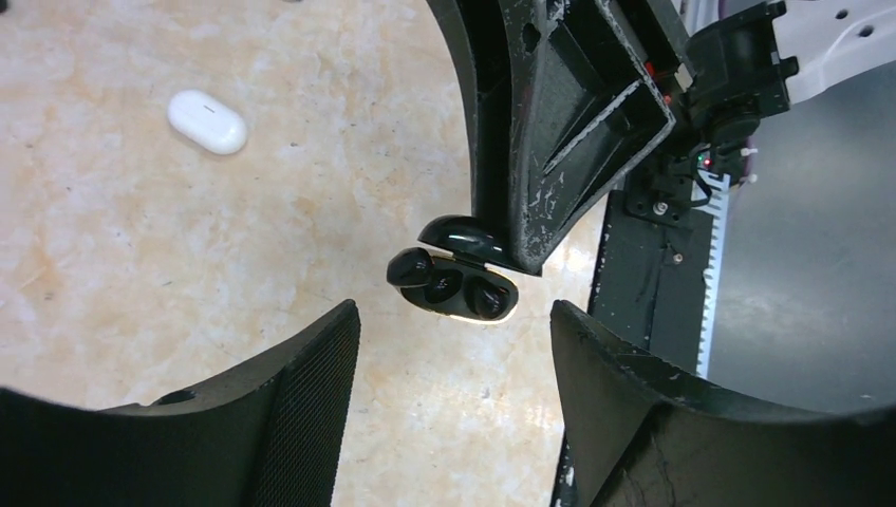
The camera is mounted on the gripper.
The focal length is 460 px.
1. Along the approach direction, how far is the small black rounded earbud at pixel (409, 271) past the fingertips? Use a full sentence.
Counting only the direction the gripper points, the small black rounded earbud at pixel (409, 271) is ahead of the jaw tips by 0.022 meters.
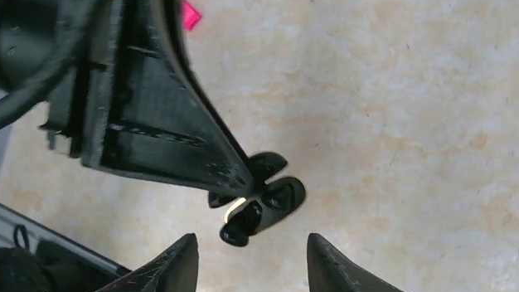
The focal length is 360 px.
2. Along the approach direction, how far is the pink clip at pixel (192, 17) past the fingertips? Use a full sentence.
Counting only the direction the gripper points, the pink clip at pixel (192, 17) is ahead of the jaw tips by 0.407 meters.
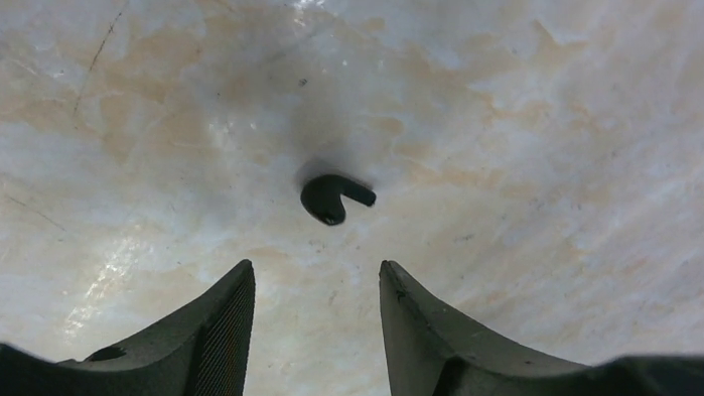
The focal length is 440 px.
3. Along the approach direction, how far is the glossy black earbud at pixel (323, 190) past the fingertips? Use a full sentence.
Counting only the direction the gripper points, the glossy black earbud at pixel (323, 190) is ahead of the jaw tips by 0.029 meters.
